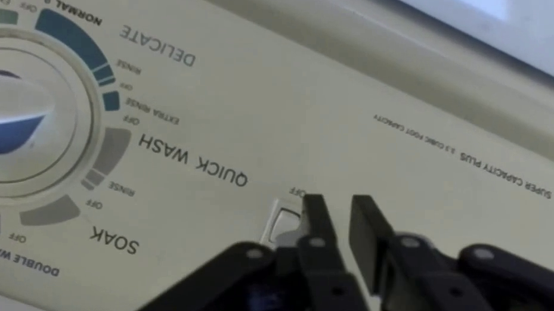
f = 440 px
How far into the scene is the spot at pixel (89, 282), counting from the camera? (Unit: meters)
The camera is 0.171 meters from the spot at pixel (89, 282).
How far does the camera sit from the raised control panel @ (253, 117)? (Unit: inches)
About 7.5 inches from the camera.
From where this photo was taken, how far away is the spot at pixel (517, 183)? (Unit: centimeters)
I'd say 21.6 centimeters.
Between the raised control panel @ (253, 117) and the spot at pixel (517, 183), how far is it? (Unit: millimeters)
Roughly 132 millimeters.
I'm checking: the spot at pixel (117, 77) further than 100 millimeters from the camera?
yes
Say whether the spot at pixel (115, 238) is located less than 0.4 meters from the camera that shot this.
yes
